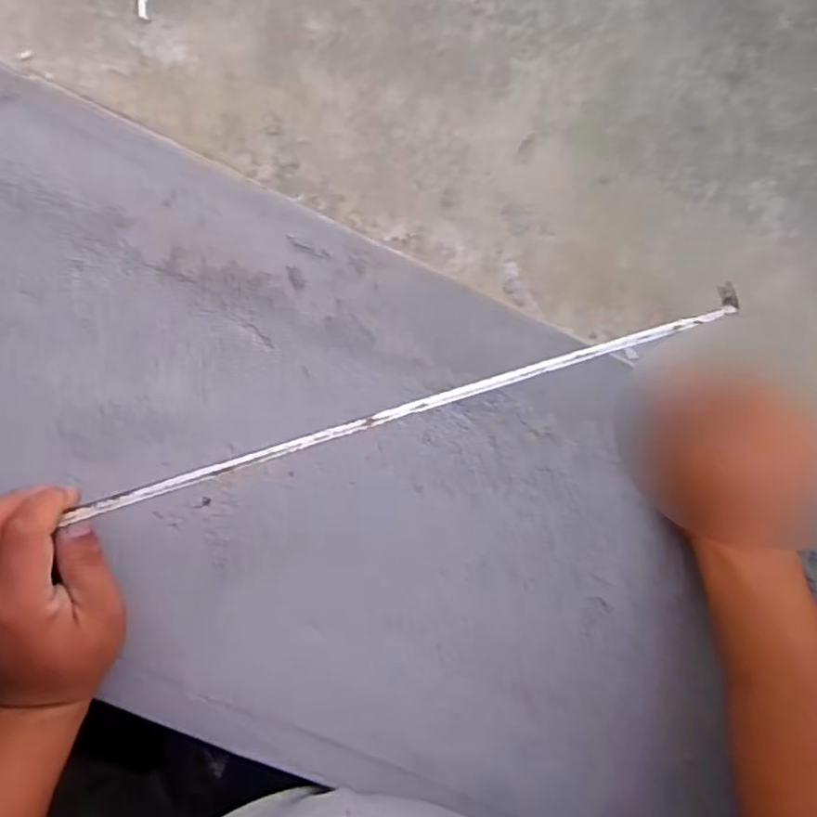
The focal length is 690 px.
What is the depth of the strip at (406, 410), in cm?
38.5
